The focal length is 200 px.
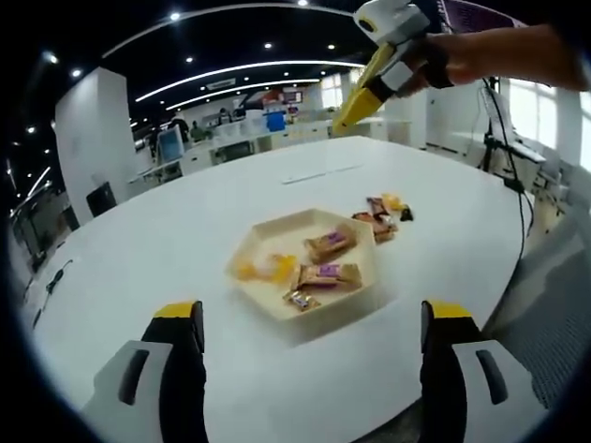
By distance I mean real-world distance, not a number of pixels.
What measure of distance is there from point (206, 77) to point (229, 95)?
1085 mm

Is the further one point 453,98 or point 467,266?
point 453,98

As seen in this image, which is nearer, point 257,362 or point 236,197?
point 257,362

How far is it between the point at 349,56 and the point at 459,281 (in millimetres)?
6004

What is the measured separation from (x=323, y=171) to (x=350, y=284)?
0.48 m

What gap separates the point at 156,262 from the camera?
0.34 m

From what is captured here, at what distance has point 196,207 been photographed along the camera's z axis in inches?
21.59

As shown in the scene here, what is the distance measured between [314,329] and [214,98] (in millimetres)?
6713

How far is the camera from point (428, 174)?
1.754 feet

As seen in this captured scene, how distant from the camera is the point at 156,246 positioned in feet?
1.28

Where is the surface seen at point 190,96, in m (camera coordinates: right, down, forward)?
(-3.361, -3.851, 4.645)

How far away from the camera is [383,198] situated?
0.41 meters

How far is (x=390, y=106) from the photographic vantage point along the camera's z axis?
3.56m

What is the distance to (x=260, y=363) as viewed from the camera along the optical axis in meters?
0.17

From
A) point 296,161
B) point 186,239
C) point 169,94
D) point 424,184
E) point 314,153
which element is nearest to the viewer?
point 186,239

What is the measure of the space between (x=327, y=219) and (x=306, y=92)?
244.87 inches

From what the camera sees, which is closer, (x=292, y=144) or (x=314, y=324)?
(x=314, y=324)

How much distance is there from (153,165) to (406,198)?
2724 mm

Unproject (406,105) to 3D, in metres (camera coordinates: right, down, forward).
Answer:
(2.271, -2.447, 3.143)

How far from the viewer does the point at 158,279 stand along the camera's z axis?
292mm

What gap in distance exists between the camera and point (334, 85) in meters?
5.02

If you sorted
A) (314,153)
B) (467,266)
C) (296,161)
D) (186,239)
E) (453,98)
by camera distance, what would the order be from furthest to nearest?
(453,98)
(314,153)
(296,161)
(186,239)
(467,266)

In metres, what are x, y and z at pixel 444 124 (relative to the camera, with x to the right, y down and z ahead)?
(3.093, -2.067, 2.903)
